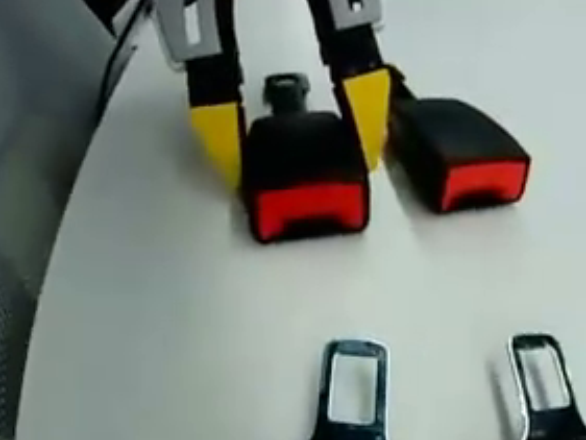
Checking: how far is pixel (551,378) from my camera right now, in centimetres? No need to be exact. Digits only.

14

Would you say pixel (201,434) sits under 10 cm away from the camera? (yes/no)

No

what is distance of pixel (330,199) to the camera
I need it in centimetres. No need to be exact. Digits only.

19

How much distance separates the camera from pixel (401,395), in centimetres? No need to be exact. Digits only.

15

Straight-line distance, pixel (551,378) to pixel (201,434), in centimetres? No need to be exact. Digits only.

14

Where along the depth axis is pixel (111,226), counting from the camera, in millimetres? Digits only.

218

